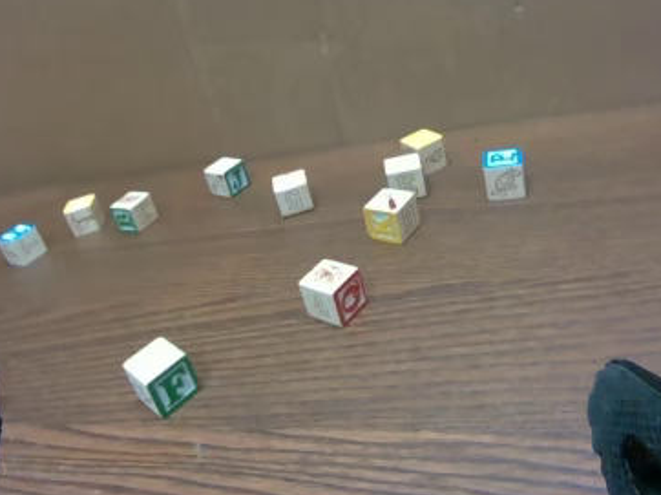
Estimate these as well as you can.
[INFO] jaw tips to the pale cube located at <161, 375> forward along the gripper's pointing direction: 19.4 cm
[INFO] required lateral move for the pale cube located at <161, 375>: left
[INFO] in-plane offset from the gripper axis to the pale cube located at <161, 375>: left 8.8 cm, down 18.3 cm
